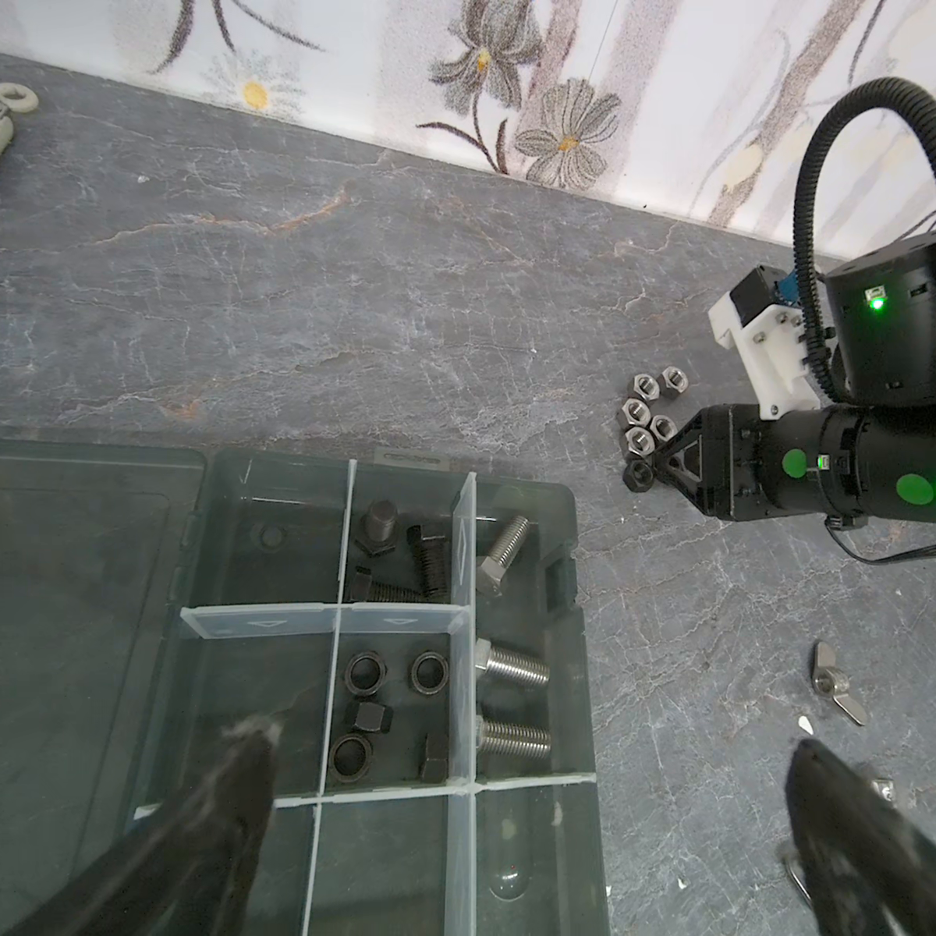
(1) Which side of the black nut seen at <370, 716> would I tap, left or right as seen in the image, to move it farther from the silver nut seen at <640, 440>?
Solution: right
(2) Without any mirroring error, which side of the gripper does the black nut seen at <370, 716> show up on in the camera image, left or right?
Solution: left
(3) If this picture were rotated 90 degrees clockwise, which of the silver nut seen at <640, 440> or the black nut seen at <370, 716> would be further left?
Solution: the black nut
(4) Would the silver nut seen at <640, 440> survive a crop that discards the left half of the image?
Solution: yes
